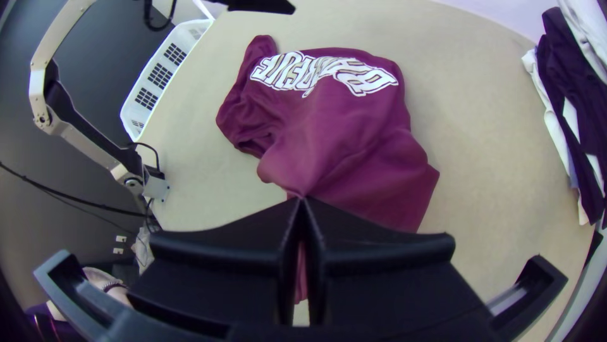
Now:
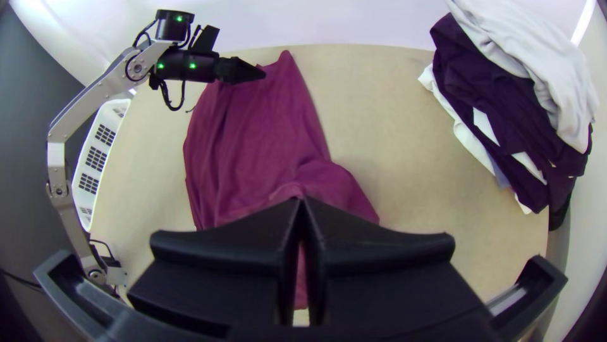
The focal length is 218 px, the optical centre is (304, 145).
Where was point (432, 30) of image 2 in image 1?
[544, 14]
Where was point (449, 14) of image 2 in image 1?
[558, 8]
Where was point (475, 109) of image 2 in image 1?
[567, 101]
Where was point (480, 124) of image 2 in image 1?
[568, 116]
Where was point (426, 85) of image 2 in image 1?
[527, 67]
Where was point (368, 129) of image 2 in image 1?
[476, 87]
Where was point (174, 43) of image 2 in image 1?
out of view
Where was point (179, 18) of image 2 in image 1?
out of view
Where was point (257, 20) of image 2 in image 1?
out of view
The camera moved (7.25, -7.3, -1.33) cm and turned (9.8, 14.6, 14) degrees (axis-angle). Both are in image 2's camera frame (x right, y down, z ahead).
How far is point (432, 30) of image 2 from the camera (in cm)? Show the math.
Same point in image 1: (544, 14)
Lens distortion: too large to triangulate
Estimated depth ≈ 23.2 cm
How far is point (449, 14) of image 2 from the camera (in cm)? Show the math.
Same point in image 1: (558, 8)
Lens distortion: too large to triangulate
Estimated depth ≈ 21.4 cm
